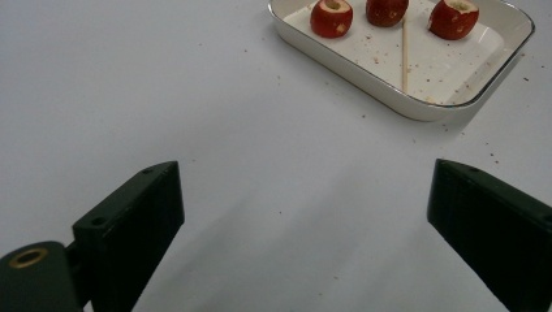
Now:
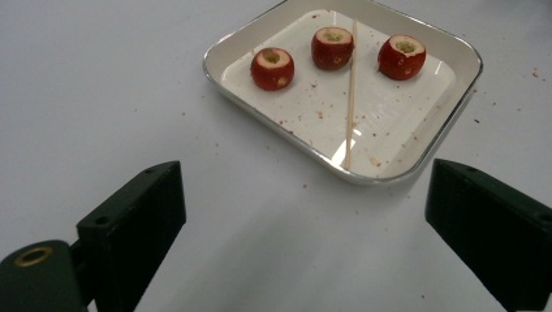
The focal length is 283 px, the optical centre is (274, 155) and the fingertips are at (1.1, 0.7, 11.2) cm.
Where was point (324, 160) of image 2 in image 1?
[384, 84]
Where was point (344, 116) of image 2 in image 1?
[398, 64]
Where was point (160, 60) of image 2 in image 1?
[221, 7]
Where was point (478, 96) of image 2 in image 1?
[526, 59]
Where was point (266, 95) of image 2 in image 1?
[324, 40]
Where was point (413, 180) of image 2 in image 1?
[468, 116]
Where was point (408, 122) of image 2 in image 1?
[459, 73]
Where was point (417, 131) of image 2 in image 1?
[468, 81]
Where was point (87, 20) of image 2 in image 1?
out of view
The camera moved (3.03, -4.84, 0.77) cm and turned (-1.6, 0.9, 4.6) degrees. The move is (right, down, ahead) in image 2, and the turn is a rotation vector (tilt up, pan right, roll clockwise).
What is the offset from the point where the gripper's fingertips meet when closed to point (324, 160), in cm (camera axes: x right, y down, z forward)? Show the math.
Same point in image 1: (384, 84)
Lens distortion: small
Corrected for the turn = (384, 84) rotated by (1.6, -0.9, -4.6) degrees = (373, 68)
Disparity in y = 68 - 160 = -92 px
Pixels from centre = 68 - 155 = -87 px
Depth = (focal length * move down - pixels from centre * move ahead) / disparity = (283 * (-4.84) - (-87) * 0.77) / (-92) = (-1369.72 - (-66.99)) / (-92) = -1302.73 / (-92) = 14.2 cm
Right of the camera = (x - centre x) * depth / focal length = (324 - 274) * 14.2 / 283 = 2.5 cm
Down from the camera = (y - centre y) * depth / focal length = (160 - 155) * 14.2 / 283 = 0.3 cm
Offset = (right, down, depth) - fingertips = (2.5, 0.3, 14.2) - (1.1, 0.7, 11.2) = (1.4, -0.4, 3.0) cm
Between the fingers? no
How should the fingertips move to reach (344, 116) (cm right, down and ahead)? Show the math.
Same point in image 1: (398, 64)
Lens distortion: small
Corrected for the turn = (398, 64) rotated by (1.6, -0.9, -4.6) degrees = (386, 46)
Disparity in y = 46 - 116 = -70 px
Pixels from centre = 46 - 155 = -109 px
Depth = (focal length * move down - pixels from centre * move ahead) / disparity = (283 * (-4.84) - (-109) * 0.77) / (-70) = (-1369.72 - (-83.93)) / (-70) = -1285.79 / (-70) = 18.4 cm
Right of the camera = (x - centre x) * depth / focal length = (344 - 274) * 18.4 / 283 = 4.6 cm
Down from the camera = (y - centre y) * depth / focal length = (116 - 155) * 18.4 / 283 = -2.5 cm
Offset = (right, down, depth) - fingertips = (4.6, -2.5, 18.4) - (1.1, 0.7, 11.2) = (3.5, -3.2, 7.2) cm
Between the fingers? no
